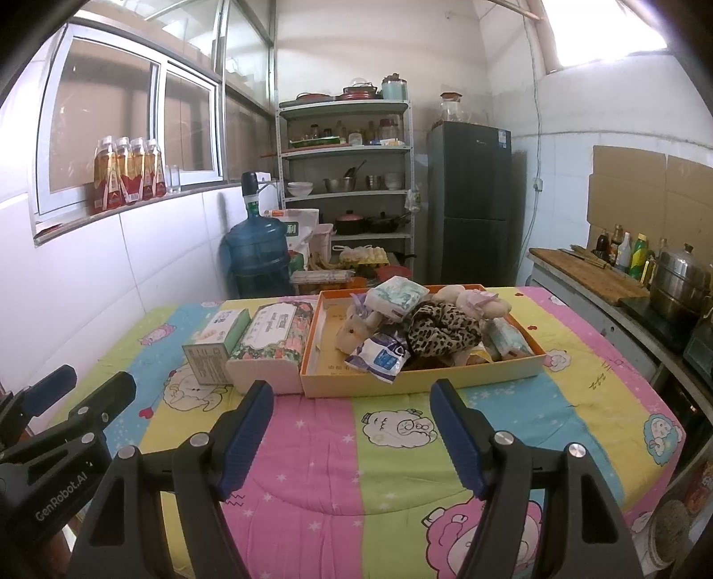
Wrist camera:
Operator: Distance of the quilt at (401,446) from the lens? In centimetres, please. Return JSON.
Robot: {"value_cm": 23.4}
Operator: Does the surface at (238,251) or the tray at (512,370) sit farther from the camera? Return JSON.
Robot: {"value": "surface at (238,251)"}
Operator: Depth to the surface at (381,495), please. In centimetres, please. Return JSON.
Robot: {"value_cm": 18.8}
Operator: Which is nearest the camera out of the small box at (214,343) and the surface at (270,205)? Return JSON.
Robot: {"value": "small box at (214,343)"}
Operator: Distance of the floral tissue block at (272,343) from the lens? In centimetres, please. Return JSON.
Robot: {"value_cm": 29.5}
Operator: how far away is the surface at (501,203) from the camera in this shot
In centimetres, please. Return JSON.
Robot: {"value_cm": 173.3}
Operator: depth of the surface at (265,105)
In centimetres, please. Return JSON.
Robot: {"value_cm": 156.1}
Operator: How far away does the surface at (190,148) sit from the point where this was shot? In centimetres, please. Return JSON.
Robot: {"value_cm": 87.4}
